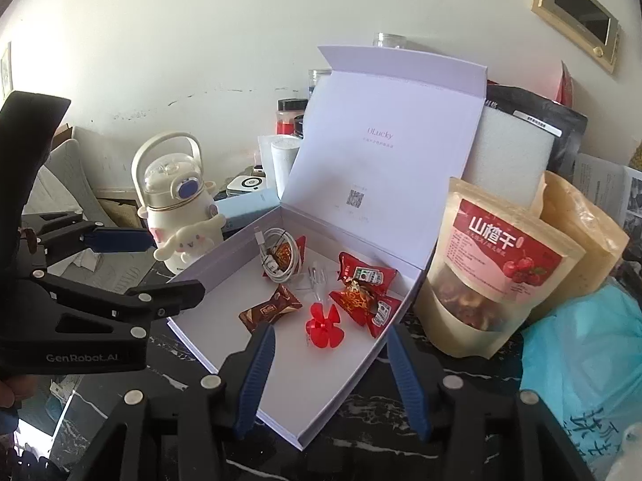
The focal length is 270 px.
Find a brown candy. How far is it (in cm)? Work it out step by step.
Location: (283, 301)
Edges: (246, 328), (292, 294)
Size in the image = sqrt((292 - 246)^2 + (328 - 294)^2) = 57 px
True size: about 6.6 cm
Distance = focal length * true size / size in the image = 270 * 6.6 / 57 = 31.3 cm
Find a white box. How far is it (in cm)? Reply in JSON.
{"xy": [392, 123], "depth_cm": 29.7}
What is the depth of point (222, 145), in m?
0.585
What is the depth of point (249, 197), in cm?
45.2
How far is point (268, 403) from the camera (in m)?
0.234
